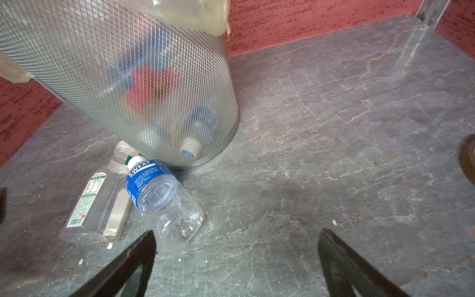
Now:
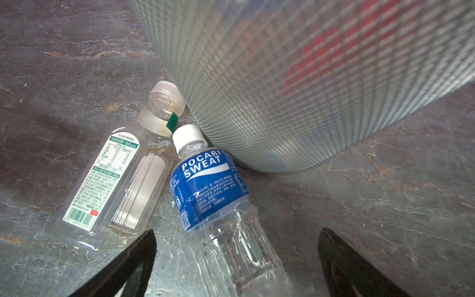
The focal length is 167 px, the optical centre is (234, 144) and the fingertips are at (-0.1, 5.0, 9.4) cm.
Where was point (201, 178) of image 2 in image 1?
[138, 173]
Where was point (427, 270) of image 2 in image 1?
[295, 176]
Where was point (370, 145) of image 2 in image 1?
[254, 124]
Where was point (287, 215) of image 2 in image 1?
[209, 185]
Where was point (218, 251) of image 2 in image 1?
[151, 207]
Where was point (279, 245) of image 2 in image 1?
[206, 203]
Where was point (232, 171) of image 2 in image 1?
[158, 166]
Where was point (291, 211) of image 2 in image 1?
[211, 181]
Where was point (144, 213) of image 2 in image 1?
[121, 223]
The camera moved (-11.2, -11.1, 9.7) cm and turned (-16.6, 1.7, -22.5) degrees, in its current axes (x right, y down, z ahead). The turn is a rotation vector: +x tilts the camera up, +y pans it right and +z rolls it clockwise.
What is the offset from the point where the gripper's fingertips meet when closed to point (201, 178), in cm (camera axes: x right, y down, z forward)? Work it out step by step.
In image 1: (138, 173)
Lens distortion: small
With the camera's turn undone = (138, 173) rotated by (16.6, -1.7, 22.5) degrees = (135, 84)
Parallax in y = 84 - 178 = -94 px
Pixels from centre = 84 - 144 = -60 px
Depth = (focal length * move down - pixels from centre * move ahead) / parallax = (167 * (-11.1) - (-60) * 9.7) / (-94) = (-1853.7 - (-582)) / (-94) = -1271.7 / (-94) = 13.5 cm
Right of the camera ≈ -2.6 cm
Down from the camera ≈ 2.6 cm
Offset = (right, down, depth) - fingertips = (-2.6, 2.6, 13.5) - (-0.1, 5.0, 9.4) = (-2.5, -2.4, 4.1) cm
Would the fingertips close on that exact spot? no
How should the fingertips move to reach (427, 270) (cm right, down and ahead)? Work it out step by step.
In image 1: (295, 176)
Lens distortion: small
With the camera's turn undone = (295, 176) rotated by (16.6, -1.7, 22.5) degrees = (281, 147)
Parallax in x = 281 - 427 = -146 px
Pixels from centre = 281 - 234 = 47 px
Depth = (focal length * move right - pixels from centre * move ahead) / parallax = (167 * (-11.2) - 47 * 9.7) / (-146) = (-1870.4 - 455.9) / (-146) = -2326.3 / (-146) = 15.9 cm
Right of the camera ≈ 18.5 cm
Down from the camera ≈ 11.2 cm
Offset = (right, down, depth) - fingertips = (18.5, 11.2, 15.9) - (-0.1, 5.0, 9.4) = (18.6, 6.2, 6.5) cm
Would the fingertips close on that exact spot? no
